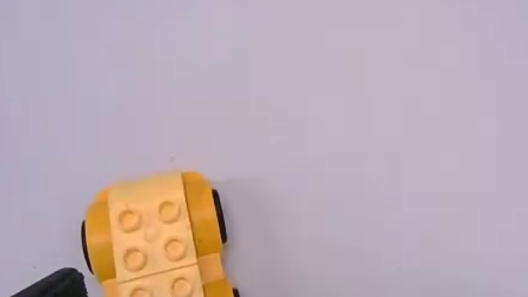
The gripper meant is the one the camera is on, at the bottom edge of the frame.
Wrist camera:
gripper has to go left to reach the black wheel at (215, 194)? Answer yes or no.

yes

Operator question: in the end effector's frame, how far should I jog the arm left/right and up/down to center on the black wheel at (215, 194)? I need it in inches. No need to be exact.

Go 2 inches to the left and 2 inches down.

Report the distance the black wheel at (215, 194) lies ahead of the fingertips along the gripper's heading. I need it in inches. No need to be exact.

Around 4 inches to go.

